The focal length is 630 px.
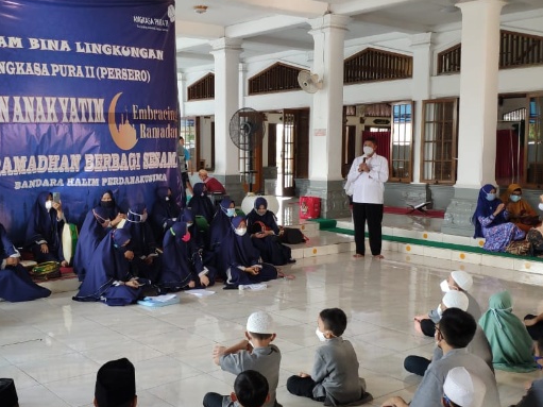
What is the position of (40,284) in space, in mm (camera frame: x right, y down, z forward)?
(-2224, 780, 5967)

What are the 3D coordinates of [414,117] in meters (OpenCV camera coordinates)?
(2.51, -1.52, 11.44)

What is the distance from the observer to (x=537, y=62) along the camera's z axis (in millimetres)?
10015

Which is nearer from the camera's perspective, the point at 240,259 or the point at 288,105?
the point at 240,259

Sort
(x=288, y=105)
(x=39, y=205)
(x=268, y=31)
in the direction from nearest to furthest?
(x=39, y=205) → (x=268, y=31) → (x=288, y=105)

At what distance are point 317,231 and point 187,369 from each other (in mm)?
5576

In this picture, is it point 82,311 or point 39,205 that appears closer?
point 82,311

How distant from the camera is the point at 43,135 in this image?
6.29 m

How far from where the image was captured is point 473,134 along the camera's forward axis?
8.21 metres

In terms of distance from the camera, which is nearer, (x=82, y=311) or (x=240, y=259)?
(x=82, y=311)

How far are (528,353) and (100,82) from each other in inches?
188

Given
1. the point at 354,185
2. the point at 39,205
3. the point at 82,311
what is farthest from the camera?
the point at 354,185

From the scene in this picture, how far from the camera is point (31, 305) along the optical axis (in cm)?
553

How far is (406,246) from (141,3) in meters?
4.57

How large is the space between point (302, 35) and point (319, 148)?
282 cm

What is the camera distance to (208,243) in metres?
7.01

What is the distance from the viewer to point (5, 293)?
5.57m

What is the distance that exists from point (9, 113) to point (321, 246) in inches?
167

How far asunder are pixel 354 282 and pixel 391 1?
4.04 metres

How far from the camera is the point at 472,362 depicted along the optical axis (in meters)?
2.74

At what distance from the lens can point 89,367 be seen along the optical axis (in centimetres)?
398

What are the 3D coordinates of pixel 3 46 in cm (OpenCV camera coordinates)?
(-258, -152, 595)

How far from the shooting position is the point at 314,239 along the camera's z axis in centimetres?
881
